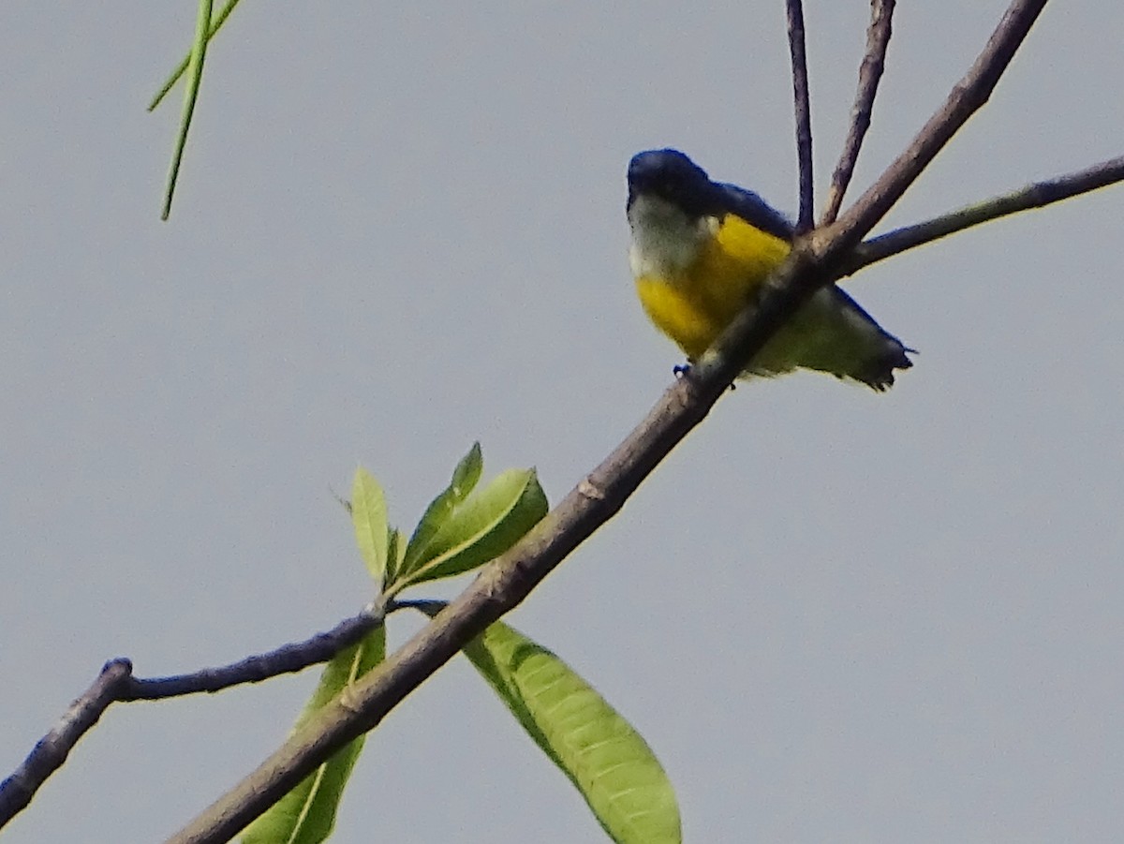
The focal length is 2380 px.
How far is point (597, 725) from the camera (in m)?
0.375
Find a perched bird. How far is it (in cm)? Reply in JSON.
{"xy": [726, 271], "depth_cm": 57.5}
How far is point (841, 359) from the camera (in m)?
0.655
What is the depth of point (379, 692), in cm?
33.2
